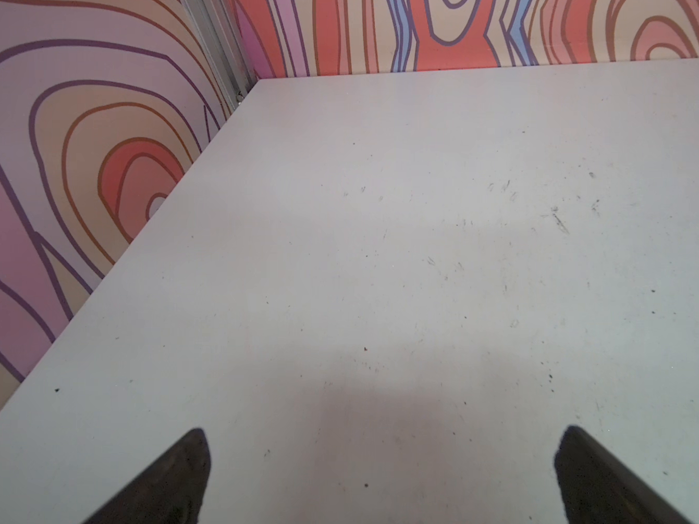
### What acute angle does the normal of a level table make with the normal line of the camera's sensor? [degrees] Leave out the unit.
43

